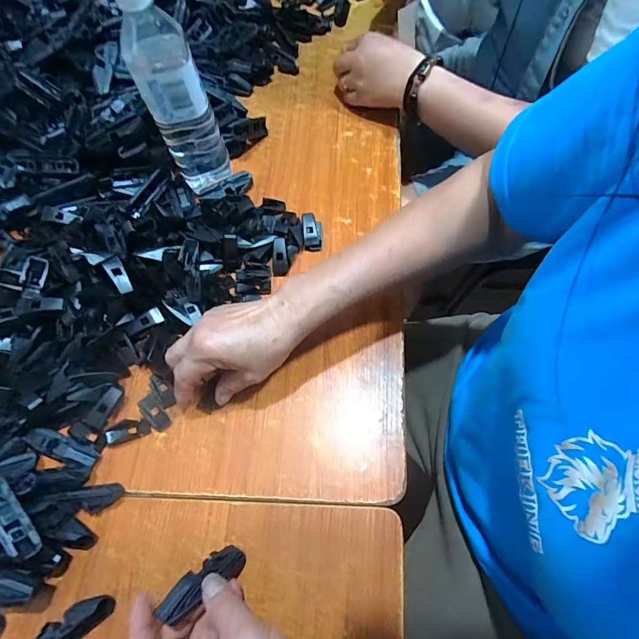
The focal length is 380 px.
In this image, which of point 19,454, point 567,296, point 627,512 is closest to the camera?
point 627,512

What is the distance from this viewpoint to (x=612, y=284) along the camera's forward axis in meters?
0.196

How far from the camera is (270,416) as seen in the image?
1.245ft

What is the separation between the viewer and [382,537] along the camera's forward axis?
1.035ft

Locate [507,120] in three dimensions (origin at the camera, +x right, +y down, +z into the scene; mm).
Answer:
(237, -246, 488)

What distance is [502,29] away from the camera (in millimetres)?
606

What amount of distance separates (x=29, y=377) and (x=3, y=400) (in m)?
0.028

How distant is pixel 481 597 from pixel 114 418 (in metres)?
0.408

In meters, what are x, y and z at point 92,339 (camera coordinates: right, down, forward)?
(-0.222, 0.023, 0.392)

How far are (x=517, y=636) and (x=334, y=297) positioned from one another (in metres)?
0.363

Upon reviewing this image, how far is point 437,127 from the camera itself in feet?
1.778

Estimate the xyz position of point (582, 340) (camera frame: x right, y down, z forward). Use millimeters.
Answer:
(153, 13, 209)

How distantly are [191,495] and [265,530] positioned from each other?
79 millimetres

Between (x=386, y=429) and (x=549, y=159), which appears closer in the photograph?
(x=549, y=159)

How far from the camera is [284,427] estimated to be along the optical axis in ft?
1.220

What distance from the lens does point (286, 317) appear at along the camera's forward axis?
333 mm

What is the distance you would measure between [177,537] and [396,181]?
1.572 feet

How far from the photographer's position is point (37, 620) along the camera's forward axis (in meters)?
0.315

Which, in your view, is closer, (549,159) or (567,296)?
(567,296)

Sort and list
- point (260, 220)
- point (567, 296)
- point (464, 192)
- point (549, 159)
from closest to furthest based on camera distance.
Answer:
point (567, 296) → point (549, 159) → point (464, 192) → point (260, 220)

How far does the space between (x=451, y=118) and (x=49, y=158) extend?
1.695 ft

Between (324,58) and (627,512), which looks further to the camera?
(324,58)

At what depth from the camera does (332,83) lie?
629mm
